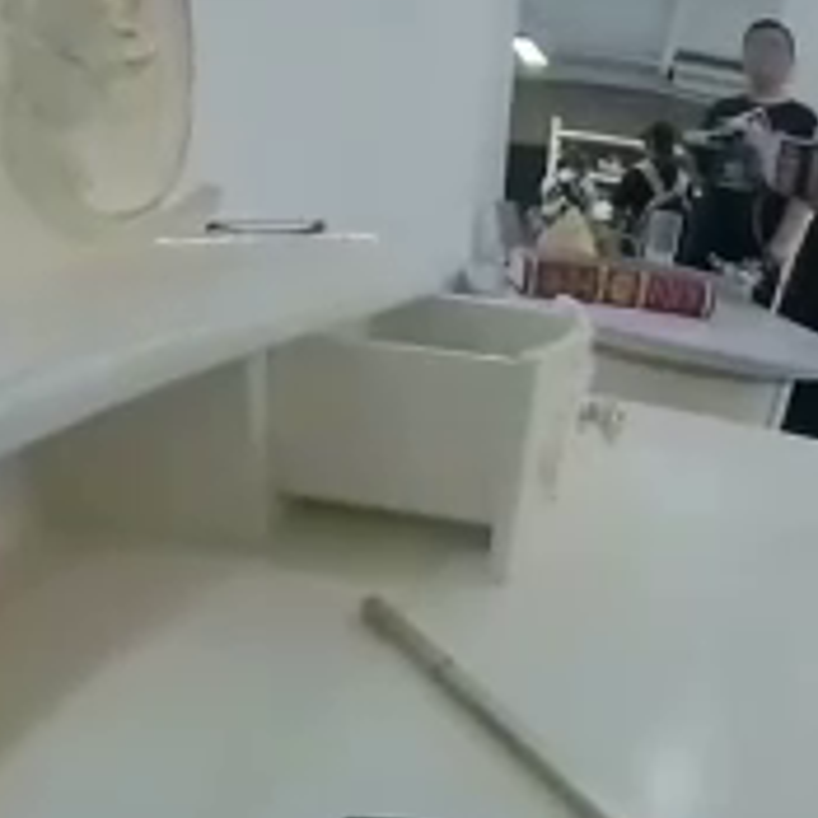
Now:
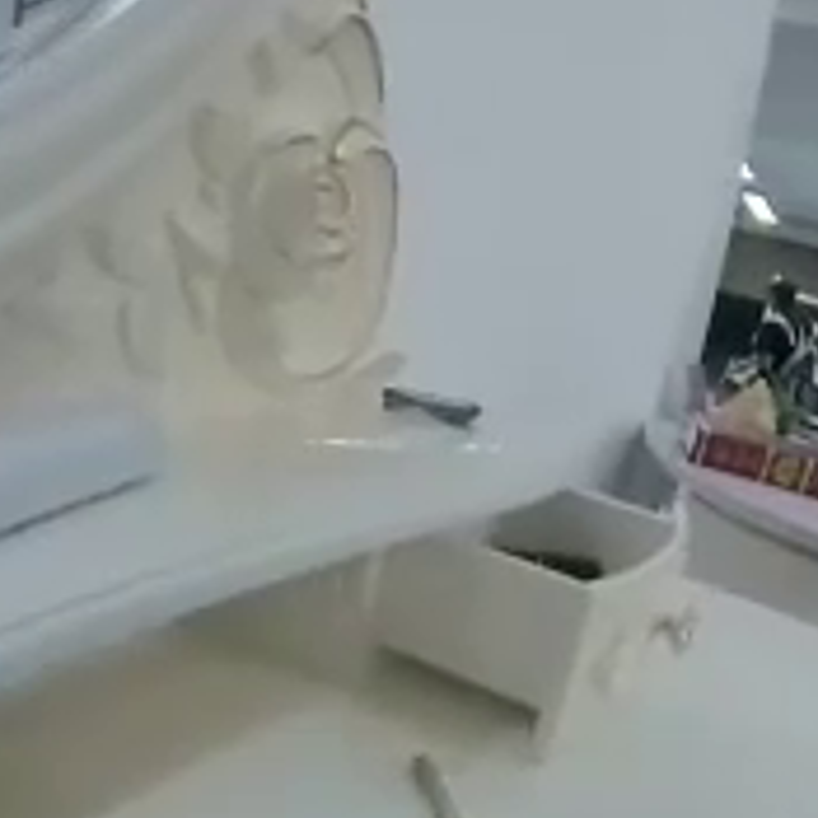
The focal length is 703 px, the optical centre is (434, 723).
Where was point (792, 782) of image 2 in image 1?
[759, 555]
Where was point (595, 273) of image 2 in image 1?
[394, 107]
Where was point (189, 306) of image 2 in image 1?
out of view
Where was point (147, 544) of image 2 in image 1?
out of view
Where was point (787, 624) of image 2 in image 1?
[683, 416]
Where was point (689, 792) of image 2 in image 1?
[666, 581]
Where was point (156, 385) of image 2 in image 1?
out of view
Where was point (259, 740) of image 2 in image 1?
[169, 629]
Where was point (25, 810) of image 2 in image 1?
out of view
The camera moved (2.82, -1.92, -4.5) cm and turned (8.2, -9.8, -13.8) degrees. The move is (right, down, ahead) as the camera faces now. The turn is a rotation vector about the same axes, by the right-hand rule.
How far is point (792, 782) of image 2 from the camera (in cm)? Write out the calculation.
Same point in image 1: (759, 555)
Lens distortion: too large to triangulate
Depth by eye ≈ 29.8 cm
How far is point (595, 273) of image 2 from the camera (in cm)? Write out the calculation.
Same point in image 1: (394, 107)
Lens distortion: too large to triangulate
Depth by eye ≈ 73.0 cm
